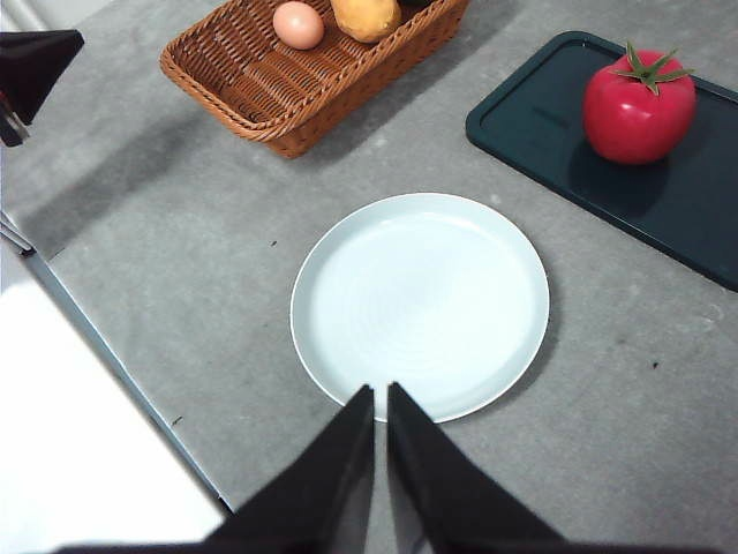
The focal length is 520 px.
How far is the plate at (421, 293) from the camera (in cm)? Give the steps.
True span ≈ 18.4 cm
Opposite edges: (291, 307), (548, 307)
Span in pixels = 548 - 291 = 257 px
Depth = focal length × true span / span in pixels = 520 × 18.4 / 257 = 37.2 cm
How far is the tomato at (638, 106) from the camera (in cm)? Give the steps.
True span ≈ 8.2 cm
Opposite edges: (629, 163), (648, 50)
Span in pixels = √((648 - 629)² + (163 - 50)²) = 115 px
Depth = focal length × true span / span in pixels = 520 × 8.2 / 115 = 37.1 cm
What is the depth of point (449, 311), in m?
0.379
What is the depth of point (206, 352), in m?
0.403
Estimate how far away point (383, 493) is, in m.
0.328
